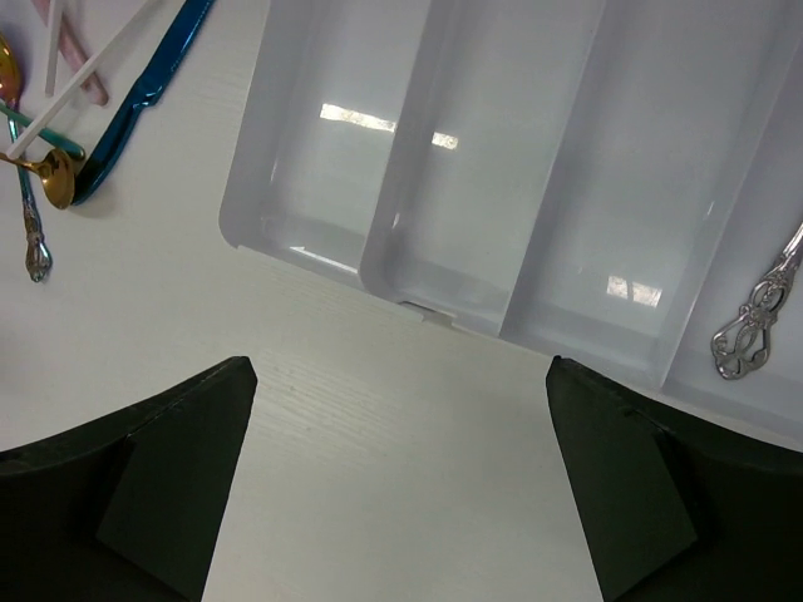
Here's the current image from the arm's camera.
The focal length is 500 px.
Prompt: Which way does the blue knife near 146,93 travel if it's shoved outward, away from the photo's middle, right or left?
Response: left

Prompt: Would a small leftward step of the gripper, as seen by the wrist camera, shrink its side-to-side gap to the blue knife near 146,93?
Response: yes

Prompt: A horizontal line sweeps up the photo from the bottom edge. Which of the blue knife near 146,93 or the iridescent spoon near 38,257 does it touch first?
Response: the iridescent spoon

